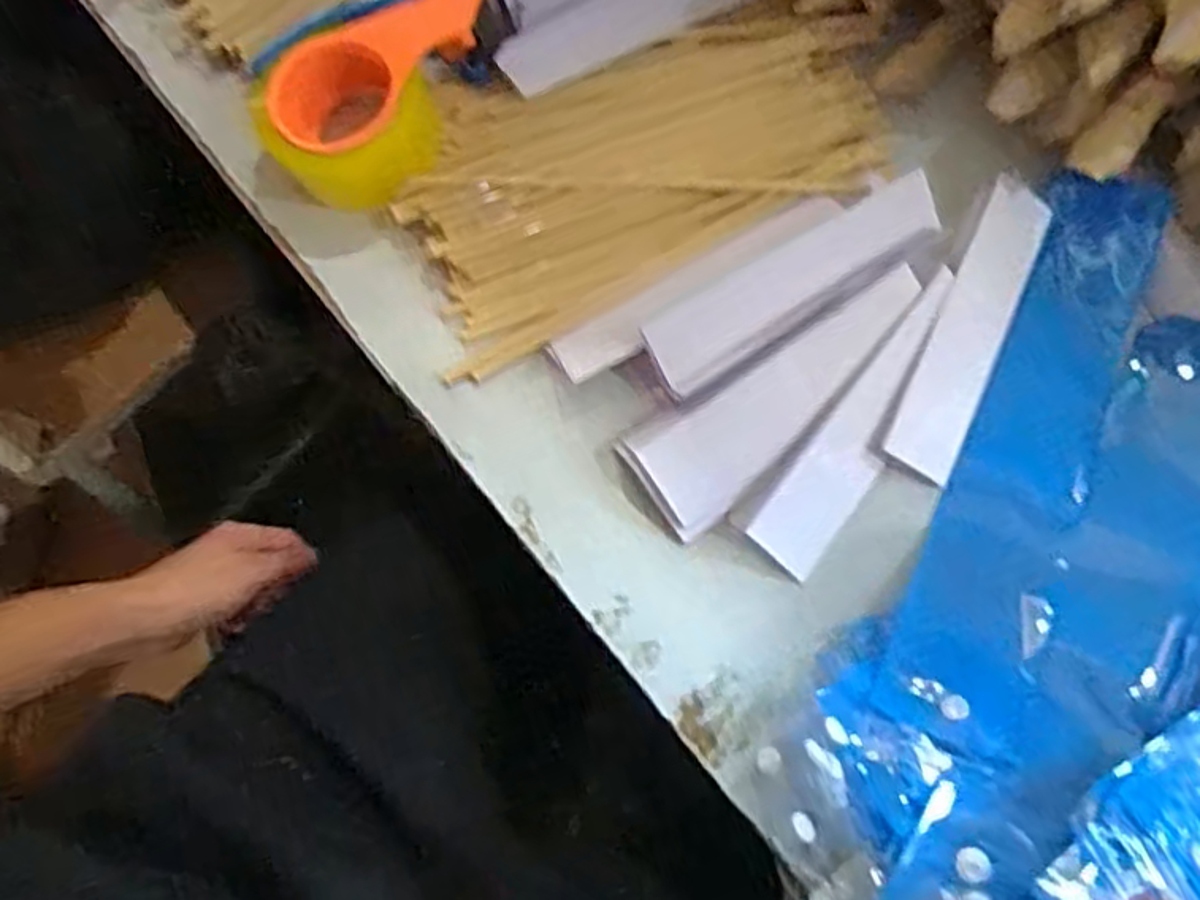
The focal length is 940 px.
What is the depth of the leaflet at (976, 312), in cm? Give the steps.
Edges: (1027, 186), (911, 474)
Physical span ≈ 17.6 cm
Span in the image = √((1027 - 911)² + (474 - 186)²) = 310 px
Distance = focal length · physical span / span in the image = 940 · 17.6 / 310 = 53.4 cm
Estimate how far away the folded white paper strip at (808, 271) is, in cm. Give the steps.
Edges: (656, 367), (935, 204)
Physical span ≈ 18.2 cm
Span in the image = √((935 - 656)² + (367 - 204)²) = 323 px
Distance = focal length · physical span / span in the image = 940 · 18.2 / 323 = 53.0 cm
